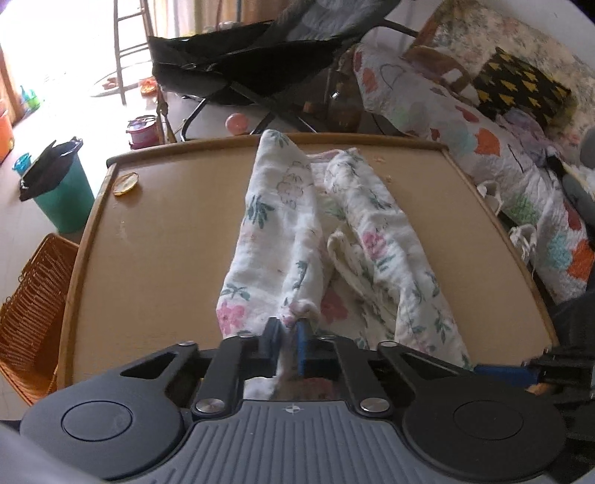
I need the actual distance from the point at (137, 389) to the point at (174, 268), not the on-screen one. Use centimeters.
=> 17.5 centimeters.
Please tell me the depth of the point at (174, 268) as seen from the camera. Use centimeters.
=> 22.3 centimeters.
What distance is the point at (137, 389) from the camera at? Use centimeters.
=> 6.0 centimeters.
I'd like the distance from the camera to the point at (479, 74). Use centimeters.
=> 79.3 centimeters.
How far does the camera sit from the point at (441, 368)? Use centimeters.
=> 7.6 centimeters.
